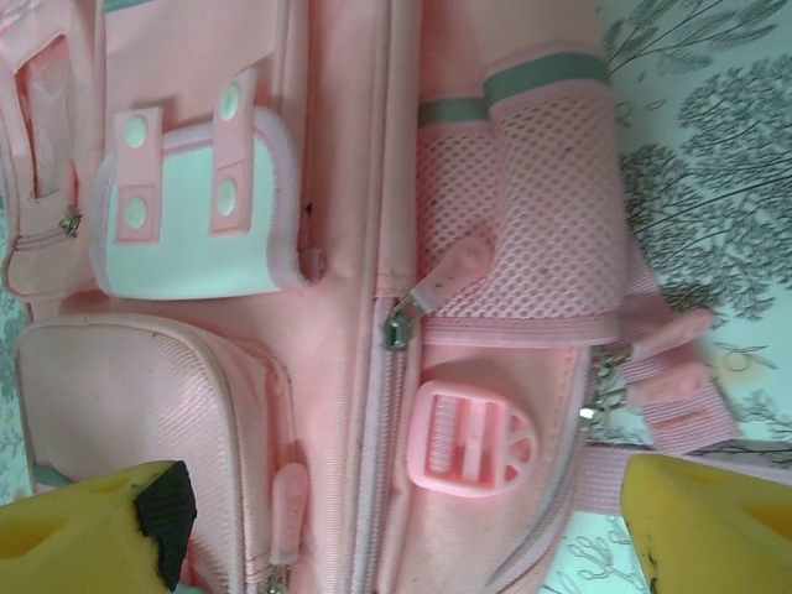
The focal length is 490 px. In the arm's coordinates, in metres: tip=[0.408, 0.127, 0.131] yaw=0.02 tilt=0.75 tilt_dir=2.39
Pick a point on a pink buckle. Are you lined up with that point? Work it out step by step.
Pink buckle: pixel (473, 439)
Going straight down, the gripper lands at: (530, 418)
Error right in the image ~ -0.015 m
Error up in the image ~ -0.006 m
Image right, in the arm's axes = (cos(yaw), sin(yaw)) = (cos(0.02), sin(0.02)) = (1.000, 0.020)
Image up, in the arm's axes = (-sin(yaw), cos(yaw)) = (-0.020, 1.000)
Move = error right * image right + error up * image up = -0.015 * (1.000, 0.020) + (-0.006) * (-0.020, 1.000) = (-0.015, -0.006) m
Target = tip + move = (0.408, 0.127) + (-0.015, -0.006) = (0.393, 0.121) m
Length of the move = sqrt((-0.015)**2 + (-0.006)**2) = 0.016 m
Lined up (within 0.02 m)? 0.016 < 0.02, so yes
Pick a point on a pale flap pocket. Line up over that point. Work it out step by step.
Pale flap pocket: pixel (198, 204)
Going straight down, the gripper lands at: (530, 418)
Error right in the image ~ -0.106 m
Error up in the image ~ 0.076 m
Image right, in the arm's axes = (cos(yaw), sin(yaw)) = (cos(0.02), sin(0.02)) = (1.000, 0.020)
Image up, in the arm's axes = (-sin(yaw), cos(yaw)) = (-0.020, 1.000)
Move = error right * image right + error up * image up = -0.106 * (1.000, 0.020) + 0.076 * (-0.020, 1.000) = (-0.108, 0.074) m
Target = tip + move = (0.408, 0.127) + (-0.108, 0.074) = (0.300, 0.201) m
Length of the move = sqrt((-0.108)**2 + 0.074**2) = 0.131 m
Lined up before moving (within 0.02 m)? 0.131 >= 0.02, so no
